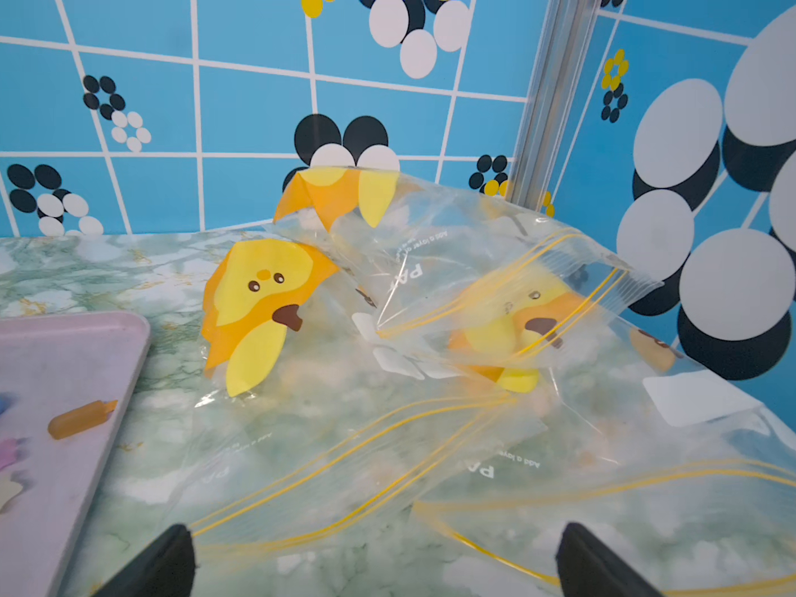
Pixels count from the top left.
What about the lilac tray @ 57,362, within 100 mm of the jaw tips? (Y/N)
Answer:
N
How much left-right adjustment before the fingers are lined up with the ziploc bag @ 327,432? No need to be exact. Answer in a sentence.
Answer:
Lining my fingers up with the ziploc bag @ 327,432 takes a sideways move of 24 mm left.
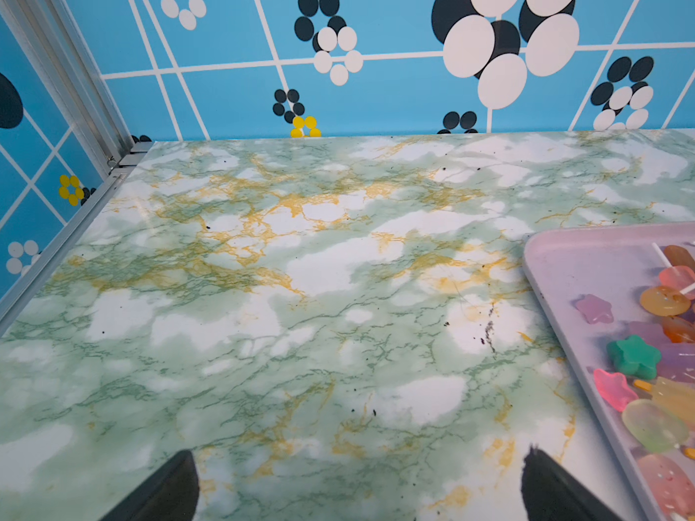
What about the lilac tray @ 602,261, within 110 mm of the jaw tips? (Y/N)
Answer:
N
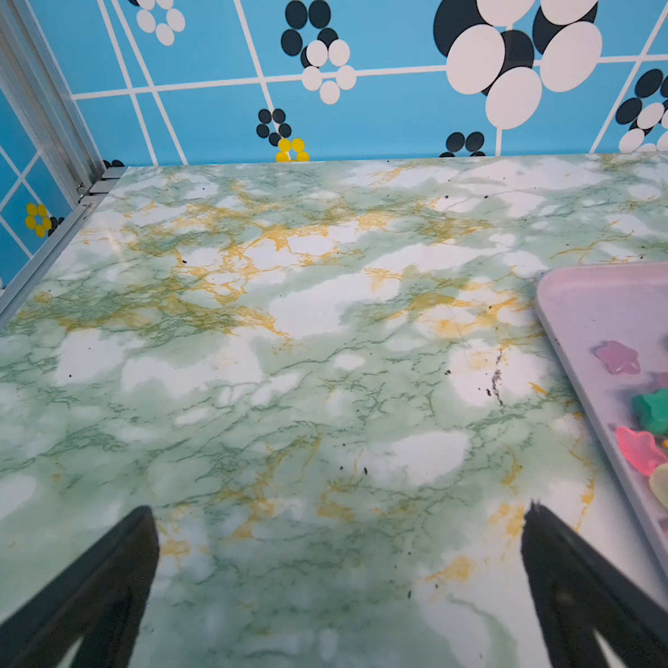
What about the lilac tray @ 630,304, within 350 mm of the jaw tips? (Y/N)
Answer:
Y
